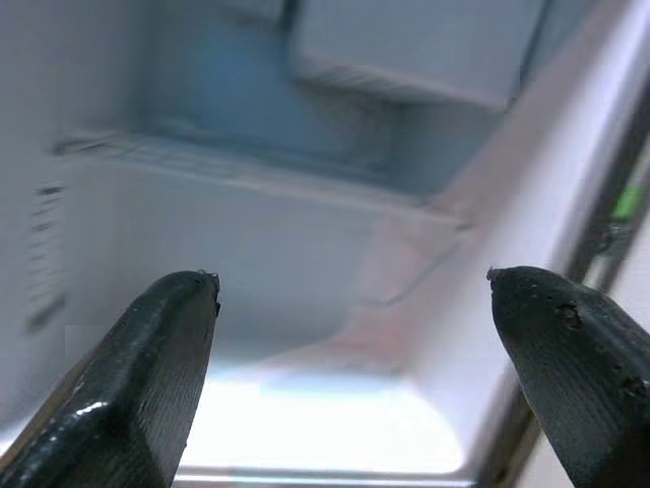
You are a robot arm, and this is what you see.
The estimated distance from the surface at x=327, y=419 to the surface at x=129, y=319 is 35.0cm.
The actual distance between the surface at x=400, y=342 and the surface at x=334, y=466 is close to 17.0cm.
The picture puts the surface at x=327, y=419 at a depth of 38.3cm.
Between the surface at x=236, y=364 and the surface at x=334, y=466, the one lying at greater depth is the surface at x=236, y=364.
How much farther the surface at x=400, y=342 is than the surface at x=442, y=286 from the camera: 6.3cm.
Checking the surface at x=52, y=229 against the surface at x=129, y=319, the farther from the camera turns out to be the surface at x=52, y=229.
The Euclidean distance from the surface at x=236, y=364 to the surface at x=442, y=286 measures 22.7cm.
